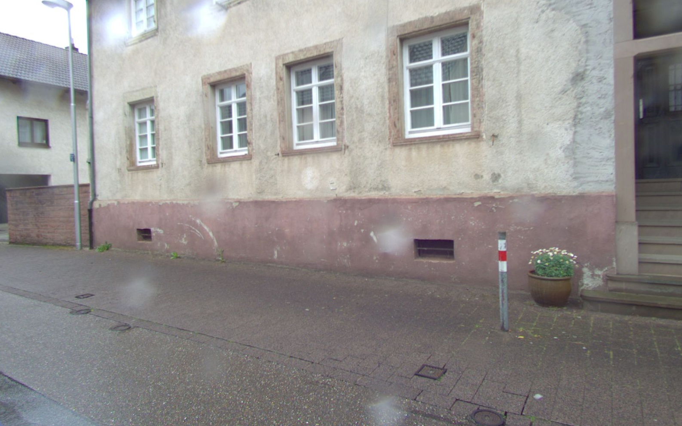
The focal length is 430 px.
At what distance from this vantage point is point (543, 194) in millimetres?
5084

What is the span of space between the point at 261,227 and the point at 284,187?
2.79 ft

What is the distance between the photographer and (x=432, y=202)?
19.8 feet

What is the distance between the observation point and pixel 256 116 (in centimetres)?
778

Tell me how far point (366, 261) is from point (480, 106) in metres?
2.70

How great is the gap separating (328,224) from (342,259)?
59 cm

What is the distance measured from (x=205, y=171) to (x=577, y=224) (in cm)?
654

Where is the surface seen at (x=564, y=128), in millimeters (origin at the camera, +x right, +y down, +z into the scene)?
(2649, -980, 5234)

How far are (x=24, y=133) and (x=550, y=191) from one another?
22155mm

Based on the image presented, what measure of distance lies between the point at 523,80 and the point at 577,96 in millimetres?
643

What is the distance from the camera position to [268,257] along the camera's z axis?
7.74 metres

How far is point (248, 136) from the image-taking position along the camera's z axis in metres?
7.88

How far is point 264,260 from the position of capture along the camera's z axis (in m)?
7.86

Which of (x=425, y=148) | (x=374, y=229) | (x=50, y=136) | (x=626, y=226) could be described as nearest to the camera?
(x=626, y=226)

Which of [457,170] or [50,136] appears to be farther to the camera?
[50,136]

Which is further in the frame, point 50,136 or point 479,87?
point 50,136

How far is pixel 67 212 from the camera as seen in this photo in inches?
455

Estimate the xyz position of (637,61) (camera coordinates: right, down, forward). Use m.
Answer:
(3.26, -1.62, 4.88)

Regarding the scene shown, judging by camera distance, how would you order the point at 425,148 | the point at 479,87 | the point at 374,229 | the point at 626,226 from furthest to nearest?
1. the point at 374,229
2. the point at 425,148
3. the point at 479,87
4. the point at 626,226

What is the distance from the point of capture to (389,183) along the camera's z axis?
645cm

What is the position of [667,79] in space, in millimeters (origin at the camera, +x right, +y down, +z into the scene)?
(4576, -1824, 6254)

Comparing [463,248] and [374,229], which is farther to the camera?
[374,229]

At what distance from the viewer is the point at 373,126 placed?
656 cm
